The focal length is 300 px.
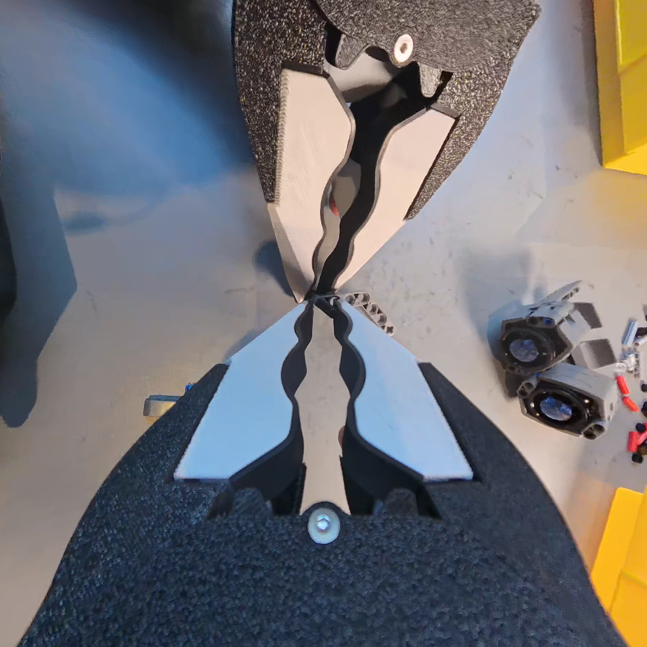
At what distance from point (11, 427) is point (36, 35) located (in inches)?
7.44

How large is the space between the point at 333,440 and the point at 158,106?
0.209 m

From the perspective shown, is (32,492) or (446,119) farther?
(32,492)

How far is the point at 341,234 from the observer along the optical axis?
0.479 ft

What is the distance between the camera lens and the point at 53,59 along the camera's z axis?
153 millimetres

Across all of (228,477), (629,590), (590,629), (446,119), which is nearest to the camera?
(590,629)

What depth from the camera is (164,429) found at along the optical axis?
7.3 centimetres

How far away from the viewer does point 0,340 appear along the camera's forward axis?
0.138 m

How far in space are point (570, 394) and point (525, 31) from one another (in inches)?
7.02

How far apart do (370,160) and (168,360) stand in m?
0.136

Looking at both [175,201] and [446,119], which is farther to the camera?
[175,201]

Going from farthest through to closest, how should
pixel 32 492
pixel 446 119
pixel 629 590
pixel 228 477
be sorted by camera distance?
1. pixel 629 590
2. pixel 32 492
3. pixel 446 119
4. pixel 228 477

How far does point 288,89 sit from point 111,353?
0.141 meters

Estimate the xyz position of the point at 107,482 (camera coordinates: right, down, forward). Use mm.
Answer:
(-45, 33, 61)

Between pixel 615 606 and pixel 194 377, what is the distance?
30.8 centimetres

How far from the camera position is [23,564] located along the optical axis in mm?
134

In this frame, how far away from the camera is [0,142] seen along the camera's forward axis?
145mm

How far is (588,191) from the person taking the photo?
24.6cm

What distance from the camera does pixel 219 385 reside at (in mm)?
86

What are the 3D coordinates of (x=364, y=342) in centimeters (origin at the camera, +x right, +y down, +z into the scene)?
(1.5, 0.7, 10.4)

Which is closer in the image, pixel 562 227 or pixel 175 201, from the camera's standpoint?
pixel 175 201

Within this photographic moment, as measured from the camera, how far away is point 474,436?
2.77 inches

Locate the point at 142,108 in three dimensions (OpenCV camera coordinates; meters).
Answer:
(-0.096, -0.113, 0.162)
